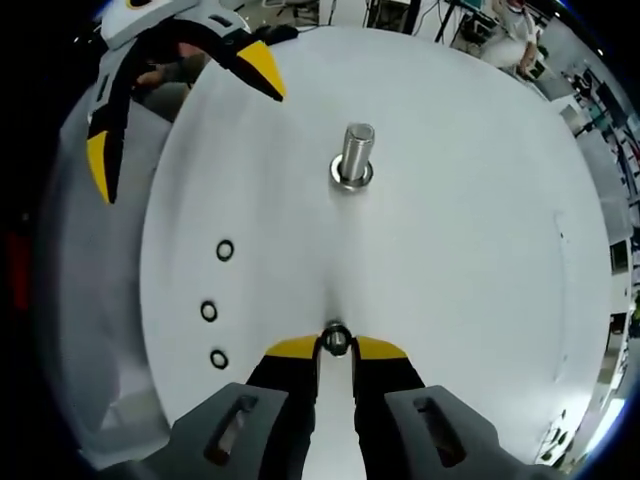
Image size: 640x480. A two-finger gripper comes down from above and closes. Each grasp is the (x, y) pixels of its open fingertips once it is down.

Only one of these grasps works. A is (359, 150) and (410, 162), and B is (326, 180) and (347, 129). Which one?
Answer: B

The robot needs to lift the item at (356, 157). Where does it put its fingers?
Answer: [[327, 153], [381, 166]]

